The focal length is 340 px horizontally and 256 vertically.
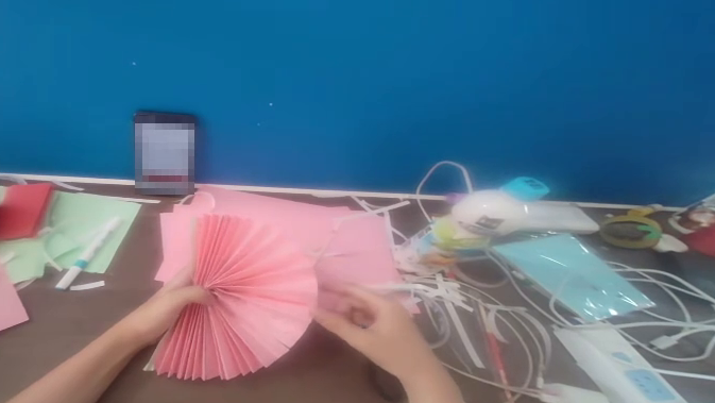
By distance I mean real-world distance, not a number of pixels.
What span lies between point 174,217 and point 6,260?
0.211 metres

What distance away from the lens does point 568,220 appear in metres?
0.721

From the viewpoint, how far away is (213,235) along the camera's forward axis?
328 mm

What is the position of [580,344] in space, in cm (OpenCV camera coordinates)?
(23.5, 21.8, 49.7)

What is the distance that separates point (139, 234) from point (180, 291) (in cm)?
16.5

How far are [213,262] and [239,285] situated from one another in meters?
0.040

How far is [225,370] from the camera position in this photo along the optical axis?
275 mm

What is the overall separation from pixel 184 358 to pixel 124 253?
0.596 ft

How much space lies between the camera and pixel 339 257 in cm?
48.4

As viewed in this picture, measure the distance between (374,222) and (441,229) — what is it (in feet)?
0.454

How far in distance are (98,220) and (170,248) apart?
0.358 feet

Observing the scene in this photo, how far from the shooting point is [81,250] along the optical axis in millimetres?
316

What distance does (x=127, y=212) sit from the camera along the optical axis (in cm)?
38.6

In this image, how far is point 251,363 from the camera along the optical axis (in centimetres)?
28.3

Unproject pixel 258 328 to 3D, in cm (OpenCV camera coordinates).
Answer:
(-9.1, 16.3, 31.2)

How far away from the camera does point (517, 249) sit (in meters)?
0.621

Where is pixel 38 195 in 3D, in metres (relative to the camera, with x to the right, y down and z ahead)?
(-0.401, -0.013, 0.332)

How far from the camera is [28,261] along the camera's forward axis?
0.275 meters
